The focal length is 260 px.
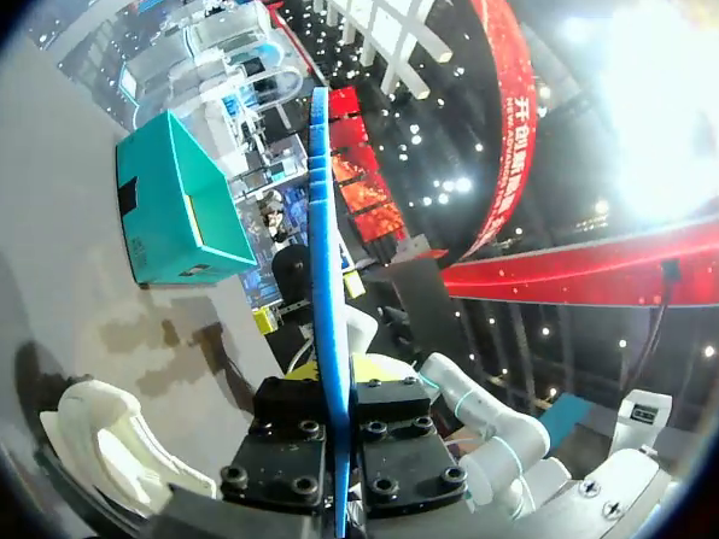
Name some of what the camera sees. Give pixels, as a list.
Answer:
- table (48,276)

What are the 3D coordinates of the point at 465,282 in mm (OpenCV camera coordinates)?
(2310, 300, 5264)

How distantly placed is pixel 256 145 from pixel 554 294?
6.99 metres

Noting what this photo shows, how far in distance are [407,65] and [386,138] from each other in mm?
2342

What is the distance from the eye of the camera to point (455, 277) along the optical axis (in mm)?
5446

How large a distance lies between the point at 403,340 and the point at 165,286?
3001mm

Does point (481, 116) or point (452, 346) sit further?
point (481, 116)

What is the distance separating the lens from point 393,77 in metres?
5.02

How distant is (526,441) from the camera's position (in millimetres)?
319

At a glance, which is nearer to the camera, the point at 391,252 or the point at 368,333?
the point at 368,333

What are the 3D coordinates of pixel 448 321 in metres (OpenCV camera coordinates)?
(1.021, 0.600, 2.784)

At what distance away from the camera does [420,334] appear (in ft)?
8.92

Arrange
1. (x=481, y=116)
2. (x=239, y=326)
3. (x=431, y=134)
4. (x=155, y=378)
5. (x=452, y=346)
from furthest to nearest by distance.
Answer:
(x=431, y=134)
(x=481, y=116)
(x=452, y=346)
(x=239, y=326)
(x=155, y=378)

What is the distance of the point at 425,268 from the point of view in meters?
2.57

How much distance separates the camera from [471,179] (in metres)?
4.85

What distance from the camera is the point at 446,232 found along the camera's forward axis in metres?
6.08

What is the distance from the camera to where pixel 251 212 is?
5735 mm

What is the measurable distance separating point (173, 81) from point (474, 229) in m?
7.38
